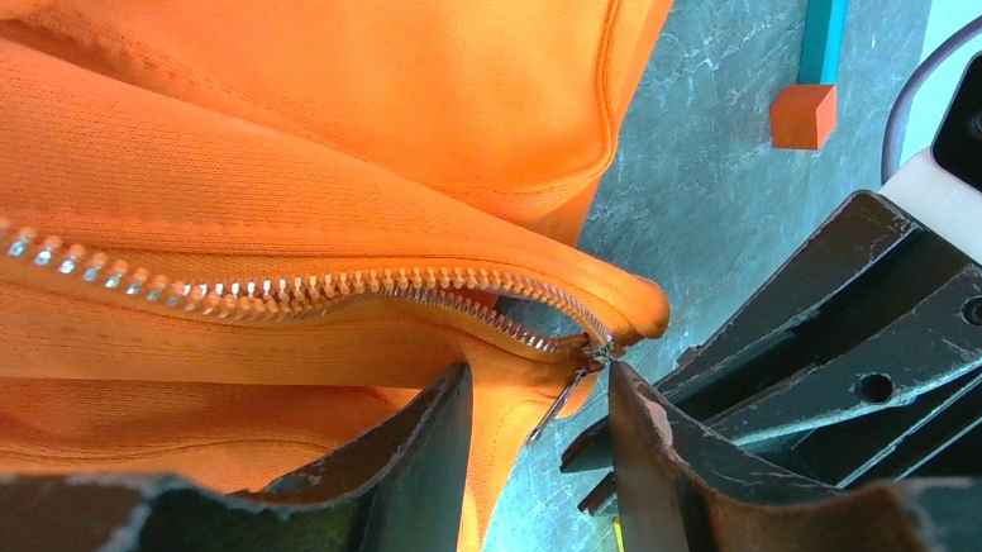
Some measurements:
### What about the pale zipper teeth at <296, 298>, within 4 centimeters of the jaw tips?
nope

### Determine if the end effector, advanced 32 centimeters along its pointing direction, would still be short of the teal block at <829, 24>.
nope

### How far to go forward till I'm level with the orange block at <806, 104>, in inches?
roughly 7.0 inches

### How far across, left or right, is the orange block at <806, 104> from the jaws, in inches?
5.5 inches right

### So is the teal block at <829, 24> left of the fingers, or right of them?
right

